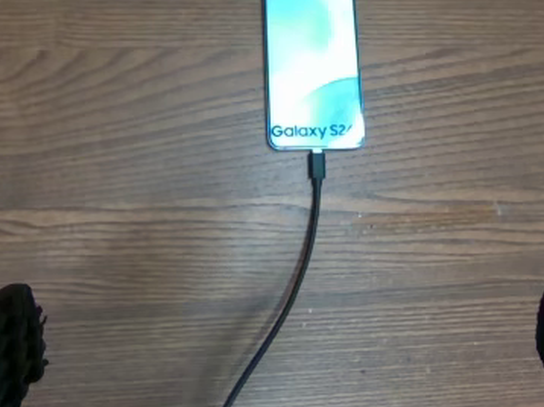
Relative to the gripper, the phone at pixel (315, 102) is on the right.
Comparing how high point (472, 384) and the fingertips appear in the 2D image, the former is lower.
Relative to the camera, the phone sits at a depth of 0.387 m.
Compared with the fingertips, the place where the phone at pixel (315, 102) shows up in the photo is higher.
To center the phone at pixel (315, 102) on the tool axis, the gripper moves 0.027 m right and 0.073 m down.
